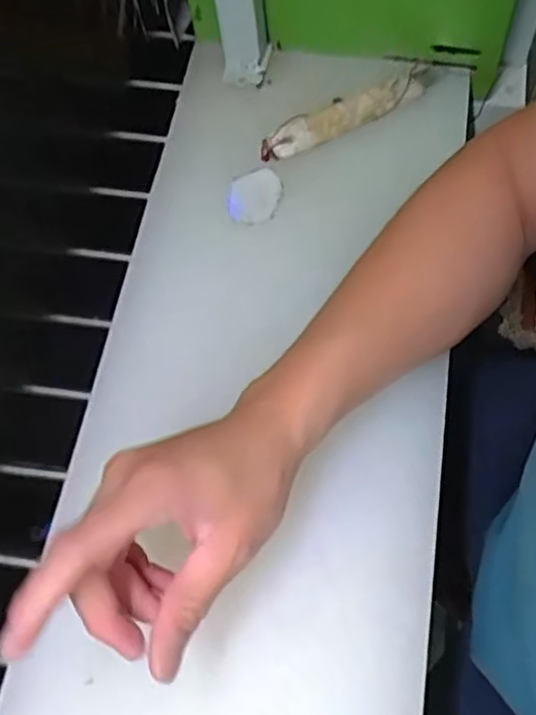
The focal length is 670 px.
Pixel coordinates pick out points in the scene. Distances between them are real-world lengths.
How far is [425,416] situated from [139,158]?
0.377 metres

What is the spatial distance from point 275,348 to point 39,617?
30.5cm

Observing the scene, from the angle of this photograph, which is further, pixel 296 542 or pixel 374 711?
pixel 296 542

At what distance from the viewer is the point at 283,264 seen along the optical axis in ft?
1.786

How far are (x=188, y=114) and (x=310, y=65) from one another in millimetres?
117

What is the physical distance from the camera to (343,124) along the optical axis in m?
0.550

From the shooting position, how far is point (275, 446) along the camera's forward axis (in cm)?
35.6

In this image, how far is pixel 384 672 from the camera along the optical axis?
0.377 metres

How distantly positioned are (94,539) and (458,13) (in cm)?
48.1

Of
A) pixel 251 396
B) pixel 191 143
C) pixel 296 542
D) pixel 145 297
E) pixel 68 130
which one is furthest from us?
pixel 68 130

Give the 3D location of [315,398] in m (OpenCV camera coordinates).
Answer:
(0.028, 0.024, 0.377)

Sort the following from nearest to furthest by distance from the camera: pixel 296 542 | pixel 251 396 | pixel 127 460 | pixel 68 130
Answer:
pixel 127 460 → pixel 251 396 → pixel 296 542 → pixel 68 130

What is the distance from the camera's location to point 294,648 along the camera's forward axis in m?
0.392

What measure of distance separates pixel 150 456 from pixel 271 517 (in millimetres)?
70

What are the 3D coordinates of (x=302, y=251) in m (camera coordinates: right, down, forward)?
(0.029, -0.083, 0.546)

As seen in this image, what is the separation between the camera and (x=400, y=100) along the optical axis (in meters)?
0.557

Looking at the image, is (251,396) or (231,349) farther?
(231,349)

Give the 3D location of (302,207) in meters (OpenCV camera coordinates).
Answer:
(0.028, -0.114, 0.532)

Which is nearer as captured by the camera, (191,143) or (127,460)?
(127,460)

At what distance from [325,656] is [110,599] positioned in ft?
0.456

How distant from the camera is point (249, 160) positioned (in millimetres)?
578

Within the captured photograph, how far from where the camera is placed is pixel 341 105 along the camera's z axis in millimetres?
557

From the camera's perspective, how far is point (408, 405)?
0.454 metres
